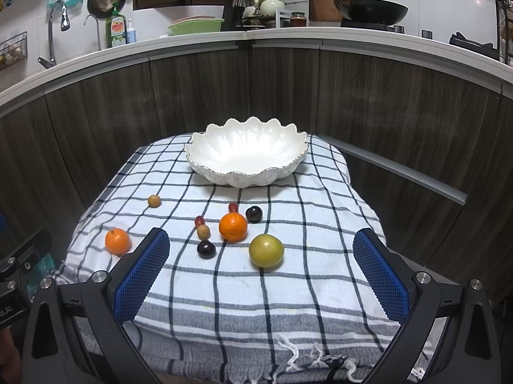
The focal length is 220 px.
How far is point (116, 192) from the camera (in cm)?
44.0
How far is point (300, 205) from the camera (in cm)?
40.5
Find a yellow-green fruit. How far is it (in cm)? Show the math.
Location: (267, 250)
Opposite edges: (249, 244), (282, 257)
Size in pixels = √((282 - 249)² + (257 - 244)²) = 35 px
Real size ≈ 4.6 cm
Depth = focal length × real size / size in pixels = 220 × 4.6 / 35 = 28.9 cm
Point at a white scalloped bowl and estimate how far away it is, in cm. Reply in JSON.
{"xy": [253, 152], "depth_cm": 59.4}
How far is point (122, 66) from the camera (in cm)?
60.0
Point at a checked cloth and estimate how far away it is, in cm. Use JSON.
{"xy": [222, 319], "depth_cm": 22.1}
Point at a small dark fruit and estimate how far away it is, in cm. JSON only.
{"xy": [253, 213], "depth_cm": 36.9}
